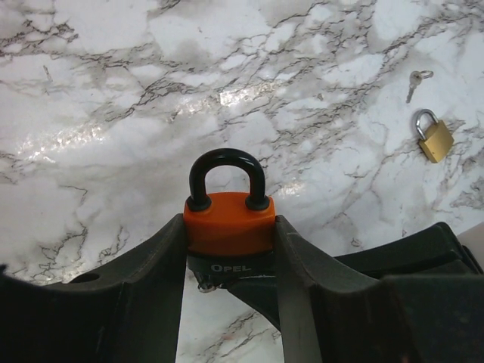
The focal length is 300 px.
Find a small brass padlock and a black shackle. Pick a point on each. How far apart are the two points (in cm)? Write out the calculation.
Small brass padlock: at (435, 143), depth ~ 31.7 cm
Black shackle: at (199, 200), depth ~ 13.2 cm
Difference in the image plane ~ 23.3 cm
Depth difference = 31.7 - 13.2 = 18.5 cm
Total distance = sqrt(difference in the image plane**2 + depth difference**2) = sqrt(23.3**2 + 18.5**2) = 29.8 cm
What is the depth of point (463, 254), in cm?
16.1
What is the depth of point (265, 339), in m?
0.277
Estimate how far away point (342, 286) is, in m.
0.064
